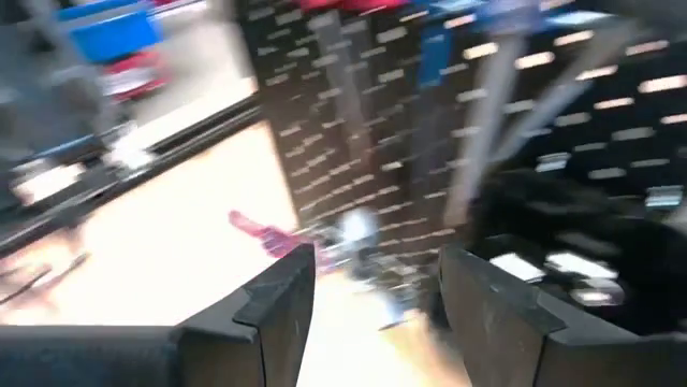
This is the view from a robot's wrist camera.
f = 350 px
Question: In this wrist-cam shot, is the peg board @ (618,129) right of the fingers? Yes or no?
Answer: yes

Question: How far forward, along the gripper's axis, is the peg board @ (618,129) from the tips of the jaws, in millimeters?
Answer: 66 millimeters

